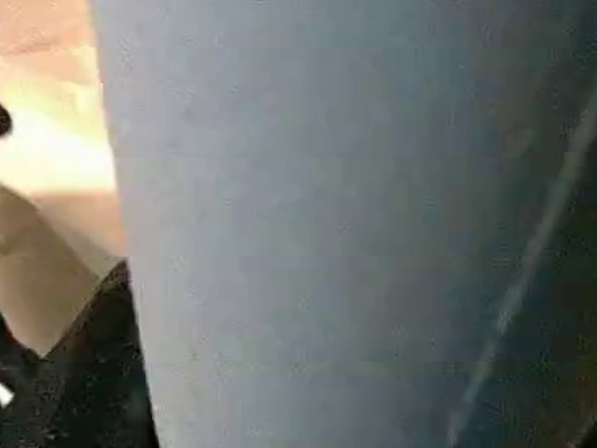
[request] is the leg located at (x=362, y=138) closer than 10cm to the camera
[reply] Yes.
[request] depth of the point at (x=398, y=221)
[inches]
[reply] About 1.8in.
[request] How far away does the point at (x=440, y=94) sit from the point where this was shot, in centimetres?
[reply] About 4.0cm.
